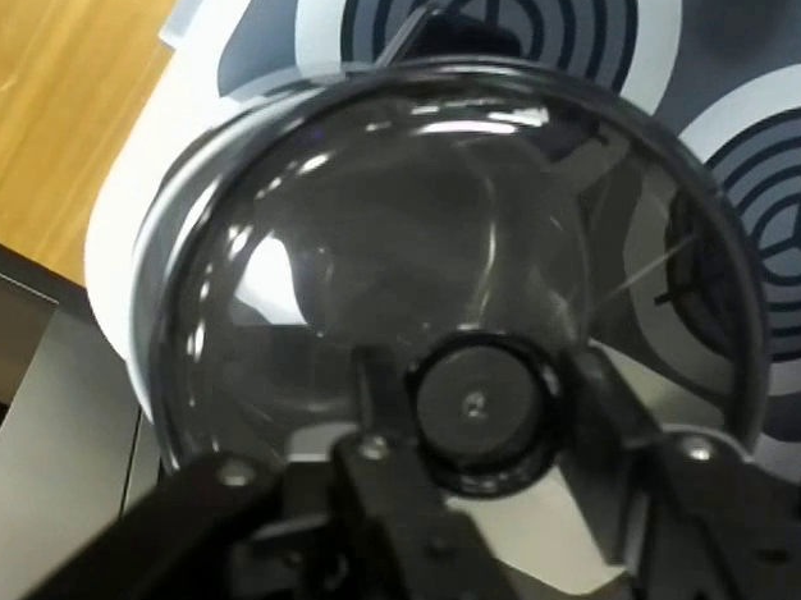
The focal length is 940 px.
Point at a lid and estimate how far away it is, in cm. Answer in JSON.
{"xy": [459, 219], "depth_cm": 17.4}
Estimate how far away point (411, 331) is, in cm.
17.6
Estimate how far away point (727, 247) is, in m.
0.176
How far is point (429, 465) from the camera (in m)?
0.173
